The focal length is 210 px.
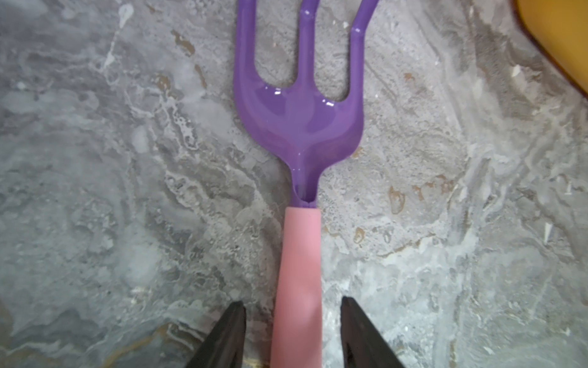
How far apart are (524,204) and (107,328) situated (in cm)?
27.9

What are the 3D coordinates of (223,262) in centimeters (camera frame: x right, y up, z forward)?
(-3.3, -3.4, 10.0)

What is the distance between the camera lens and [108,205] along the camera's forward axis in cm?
8.7

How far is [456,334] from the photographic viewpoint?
5.80 inches

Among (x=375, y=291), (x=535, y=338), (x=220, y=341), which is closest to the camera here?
(x=220, y=341)

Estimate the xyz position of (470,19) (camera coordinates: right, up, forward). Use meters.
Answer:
(0.127, 0.111, 0.156)

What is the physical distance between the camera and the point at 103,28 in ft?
0.288

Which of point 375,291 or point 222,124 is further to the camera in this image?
point 375,291

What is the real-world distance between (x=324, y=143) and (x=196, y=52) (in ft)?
0.232

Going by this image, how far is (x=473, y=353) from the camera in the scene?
0.500ft

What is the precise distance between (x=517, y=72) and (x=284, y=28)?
19.3cm

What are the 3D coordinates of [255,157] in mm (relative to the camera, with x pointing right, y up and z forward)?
(-19, 12, 106)

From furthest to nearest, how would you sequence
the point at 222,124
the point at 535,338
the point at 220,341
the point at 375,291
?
1. the point at 535,338
2. the point at 375,291
3. the point at 222,124
4. the point at 220,341

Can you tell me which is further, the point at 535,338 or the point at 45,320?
the point at 535,338

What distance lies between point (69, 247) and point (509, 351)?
0.287 metres

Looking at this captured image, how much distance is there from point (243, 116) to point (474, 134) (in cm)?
16.4

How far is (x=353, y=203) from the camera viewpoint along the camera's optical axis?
12.3cm

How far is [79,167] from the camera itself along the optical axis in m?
0.085

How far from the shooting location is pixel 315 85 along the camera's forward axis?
112 mm

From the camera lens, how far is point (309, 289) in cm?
9.0

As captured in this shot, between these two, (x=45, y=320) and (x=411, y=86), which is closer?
(x=45, y=320)

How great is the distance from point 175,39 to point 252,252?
0.321 feet

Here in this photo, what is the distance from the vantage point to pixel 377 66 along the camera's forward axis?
0.127 meters
